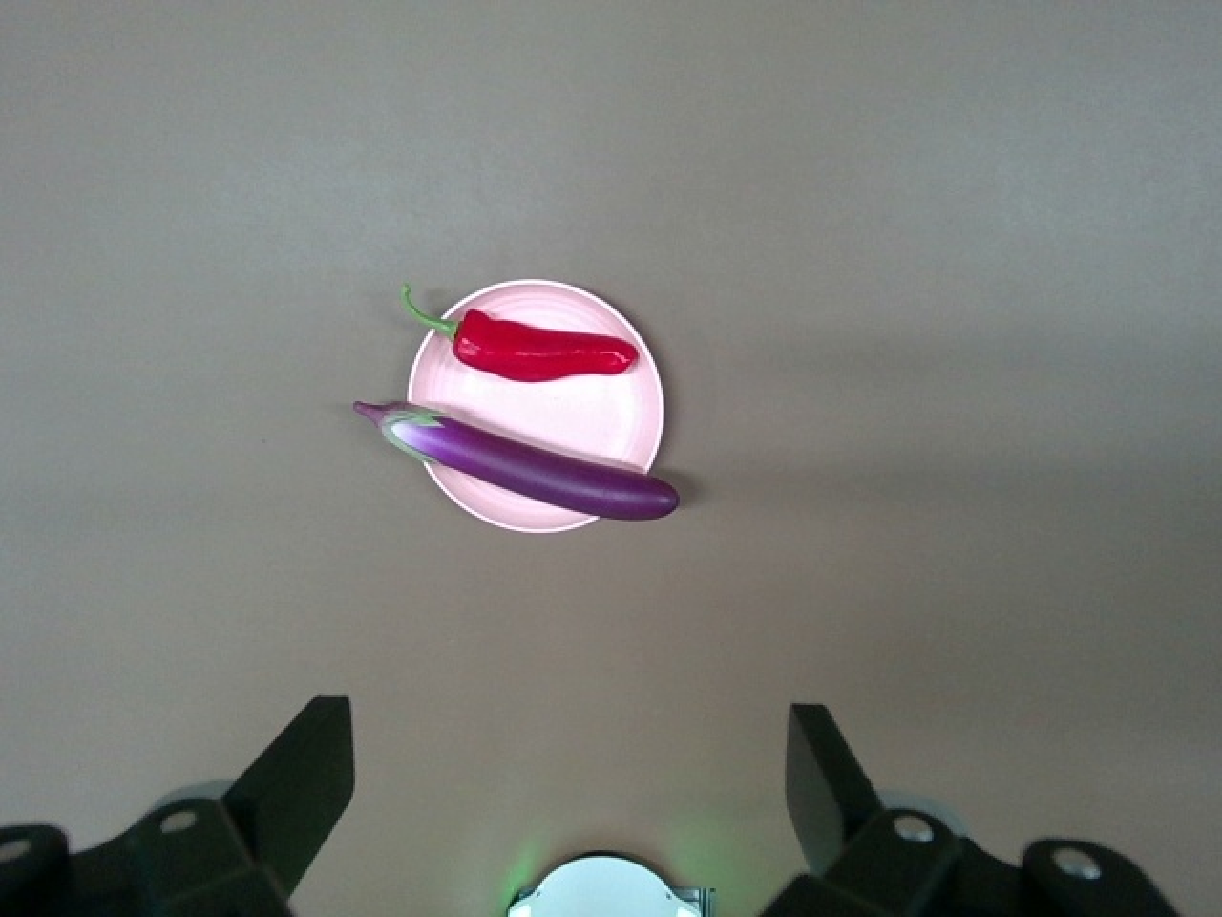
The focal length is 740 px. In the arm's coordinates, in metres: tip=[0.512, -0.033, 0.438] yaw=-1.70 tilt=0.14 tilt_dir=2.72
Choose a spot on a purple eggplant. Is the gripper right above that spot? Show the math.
Purple eggplant: pixel (592, 488)
Where the gripper would land: (625, 424)
Offset right in the image ~ -0.023 m
Offset up in the image ~ -0.039 m
Image right, in the arm's axes = (cos(yaw), sin(yaw)) = (cos(-1.70), sin(-1.70)) = (-0.129, -0.992)
Image up, in the arm's axes = (-sin(yaw), cos(yaw)) = (0.992, -0.129)
Move = offset right * image right + offset up * image up = -0.023 * (-0.129, -0.992) + (-0.039) * (0.992, -0.129) = (-0.036, 0.028) m
Goal = tip + move = (0.512, -0.033) + (-0.036, 0.028) = (0.476, -0.005) m
Length of the move = sqrt((-0.036)**2 + 0.028**2) = 0.046 m
Lined up (within 0.02 m)? 0.046 >= 0.02, so no
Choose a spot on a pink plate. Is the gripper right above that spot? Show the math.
Pink plate: pixel (604, 419)
Where the gripper would land: (625, 424)
Offset right in the image ~ -0.017 m
Offset up in the image ~ 0.004 m
Image right, in the arm's axes = (cos(yaw), sin(yaw)) = (cos(-1.70), sin(-1.70)) = (-0.129, -0.992)
Image up, in the arm's axes = (-sin(yaw), cos(yaw)) = (0.992, -0.129)
Move = offset right * image right + offset up * image up = -0.017 * (-0.129, -0.992) + 0.004 * (0.992, -0.129) = (0.006, 0.016) m
Goal = tip + move = (0.512, -0.033) + (0.006, 0.016) = (0.518, -0.017) m
Length of the move = sqrt(0.006**2 + 0.016**2) = 0.017 m
Lined up (within 0.02 m)? 0.017 < 0.02, so yes
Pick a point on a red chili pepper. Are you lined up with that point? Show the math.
Red chili pepper: pixel (520, 352)
Where the gripper would land: (625, 424)
Offset right in the image ~ -0.074 m
Offset up in the image ~ 0.060 m
Image right, in the arm's axes = (cos(yaw), sin(yaw)) = (cos(-1.70), sin(-1.70)) = (-0.129, -0.992)
Image up, in the arm's axes = (-sin(yaw), cos(yaw)) = (0.992, -0.129)
Move = offset right * image right + offset up * image up = -0.074 * (-0.129, -0.992) + 0.060 * (0.992, -0.129) = (0.069, 0.066) m
Goal = tip + move = (0.512, -0.033) + (0.069, 0.066) = (0.581, 0.033) m
Length of the move = sqrt(0.069**2 + 0.066**2) = 0.095 m
Lined up (within 0.02 m)? 0.095 >= 0.02, so no
